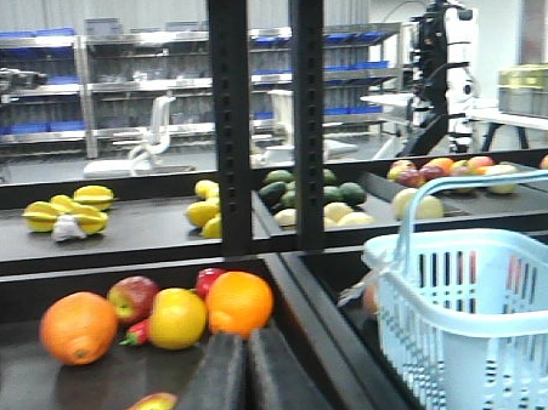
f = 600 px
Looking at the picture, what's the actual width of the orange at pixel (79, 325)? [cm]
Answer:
9.3cm
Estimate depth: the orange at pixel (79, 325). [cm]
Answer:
75.8cm
